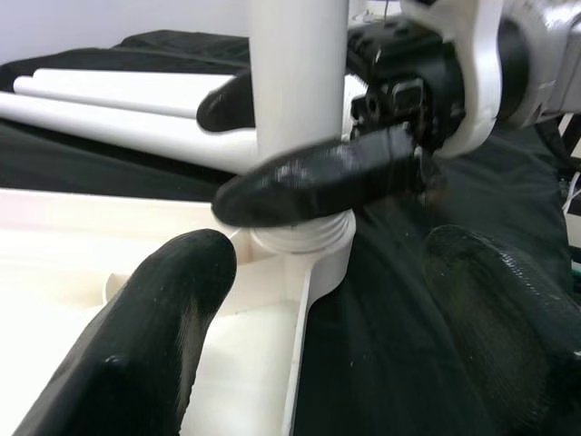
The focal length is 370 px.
* **the surface at x=320, y=196 depth (cm):** 11.9
* **the surface at x=259, y=95 depth (cm):** 14.6
* **the surface at x=466, y=125 depth (cm):** 14.8
* **the surface at x=289, y=124 depth (cm):** 14.3
